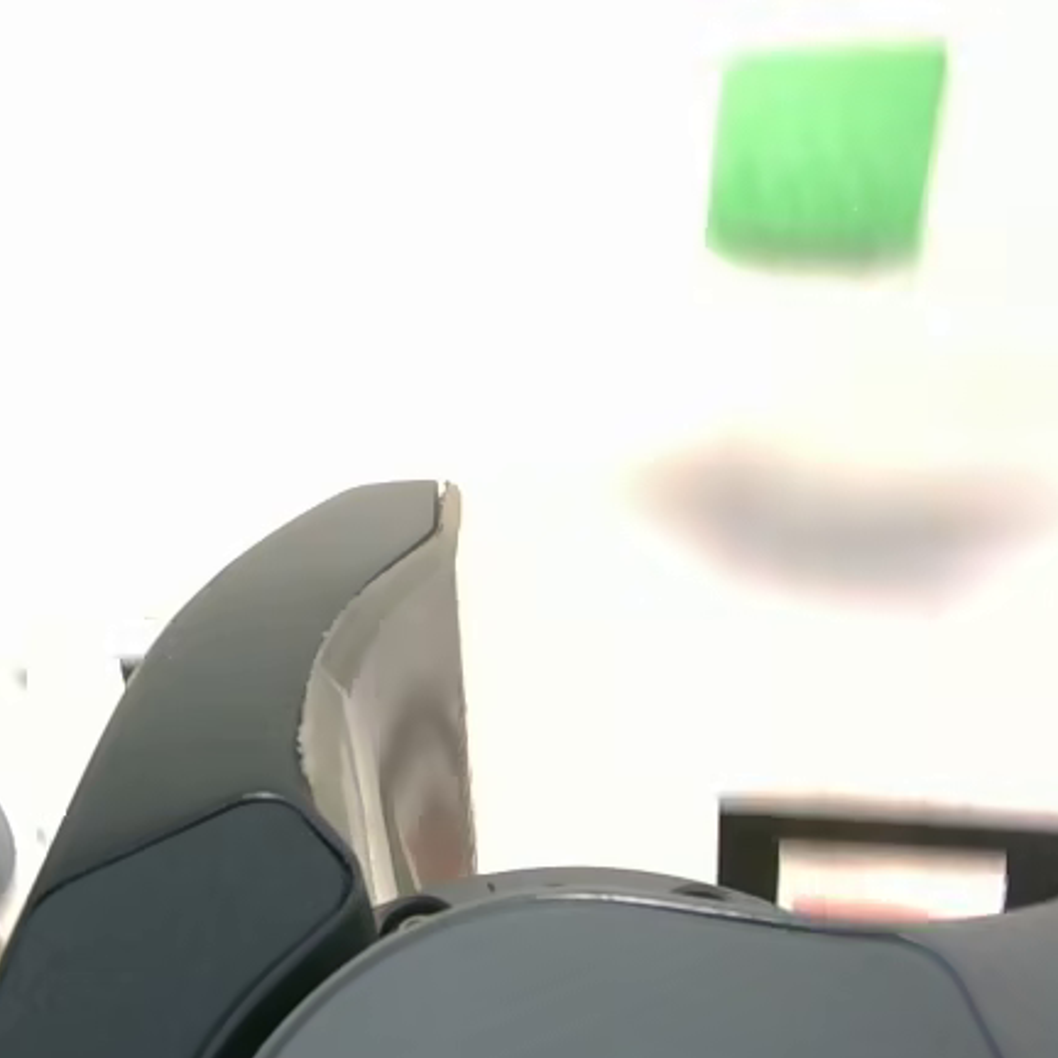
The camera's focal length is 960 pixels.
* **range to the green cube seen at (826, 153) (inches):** 8.4
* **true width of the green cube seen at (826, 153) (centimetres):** 4.7
